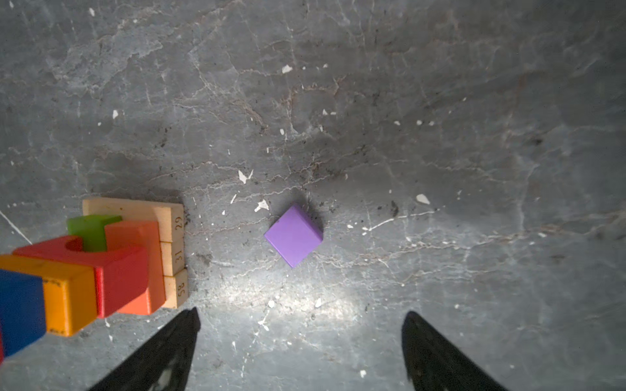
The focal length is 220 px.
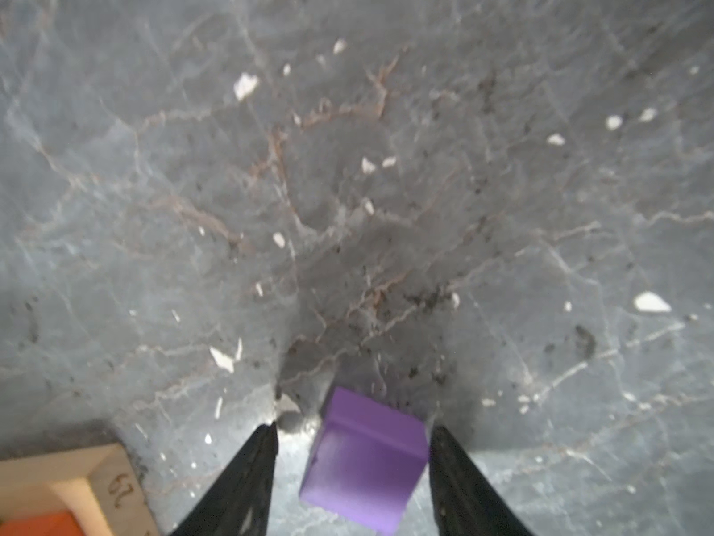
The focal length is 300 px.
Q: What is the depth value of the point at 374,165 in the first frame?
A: 14.8 cm
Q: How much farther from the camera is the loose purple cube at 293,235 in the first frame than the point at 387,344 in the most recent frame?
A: 5.4 cm
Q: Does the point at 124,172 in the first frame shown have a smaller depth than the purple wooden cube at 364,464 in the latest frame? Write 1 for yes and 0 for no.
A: 0
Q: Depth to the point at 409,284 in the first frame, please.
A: 15.4 cm
